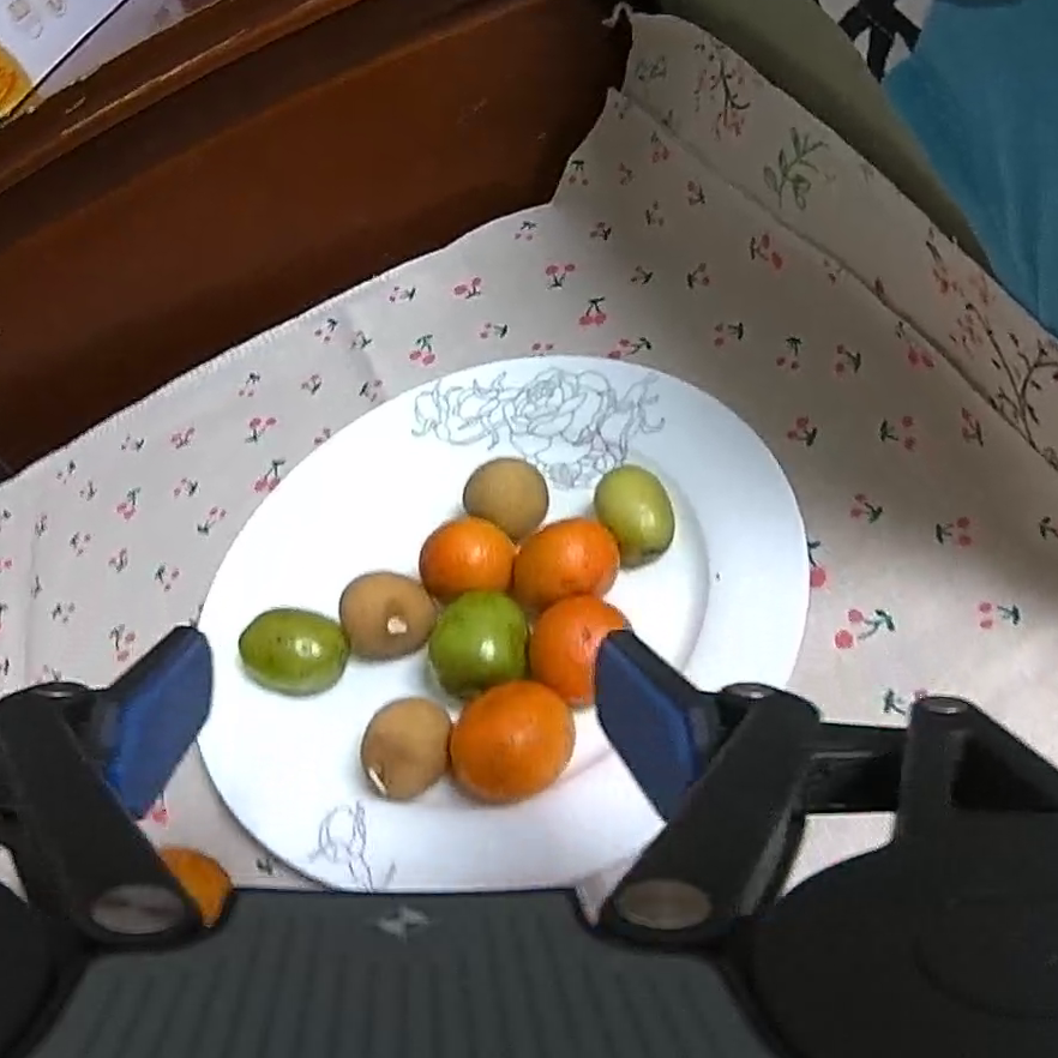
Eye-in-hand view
Prompt: If this photo were rotated a full 360 degrees, would the green fruit at (294, 649) end up to the right or left of the orange at (515, 737)?
Response: left

Prompt: Would turning the camera right swing it toward or away from the green fruit at (294, 649)?
Response: away from

